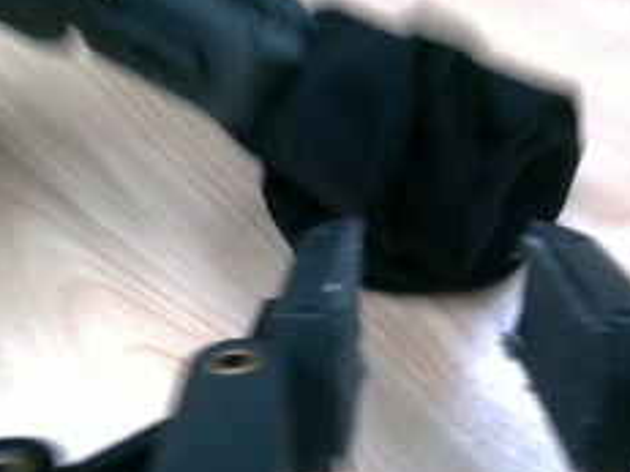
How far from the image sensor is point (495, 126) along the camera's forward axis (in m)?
0.132

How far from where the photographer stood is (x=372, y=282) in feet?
0.496

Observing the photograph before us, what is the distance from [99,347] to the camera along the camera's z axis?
0.515 ft

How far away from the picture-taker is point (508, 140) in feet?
0.399

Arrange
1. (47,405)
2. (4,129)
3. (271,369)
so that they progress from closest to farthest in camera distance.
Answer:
(271,369) → (47,405) → (4,129)

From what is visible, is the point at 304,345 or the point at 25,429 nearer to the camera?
the point at 304,345

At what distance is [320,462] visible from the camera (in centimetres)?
7.4

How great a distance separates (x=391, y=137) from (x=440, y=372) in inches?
2.24

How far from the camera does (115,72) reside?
0.220 m

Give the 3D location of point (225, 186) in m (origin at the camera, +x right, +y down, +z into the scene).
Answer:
(-0.026, -0.015, 0.182)

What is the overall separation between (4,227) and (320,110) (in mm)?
110

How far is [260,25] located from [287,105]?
17mm

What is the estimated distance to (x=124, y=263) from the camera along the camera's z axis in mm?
171

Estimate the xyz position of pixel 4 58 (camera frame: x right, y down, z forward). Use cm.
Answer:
(-11.1, -6.4, 23.2)

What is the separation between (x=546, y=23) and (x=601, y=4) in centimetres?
2.4

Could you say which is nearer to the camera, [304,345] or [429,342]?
[304,345]

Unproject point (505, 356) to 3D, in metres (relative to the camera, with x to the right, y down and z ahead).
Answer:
(0.046, 0.029, 0.138)

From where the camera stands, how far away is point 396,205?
0.133 meters

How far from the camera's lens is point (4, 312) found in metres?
0.168

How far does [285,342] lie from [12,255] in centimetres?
13.6

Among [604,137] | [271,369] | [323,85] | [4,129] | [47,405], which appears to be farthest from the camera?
[4,129]

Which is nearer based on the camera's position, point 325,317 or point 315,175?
point 325,317

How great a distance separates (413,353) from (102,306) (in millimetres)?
83
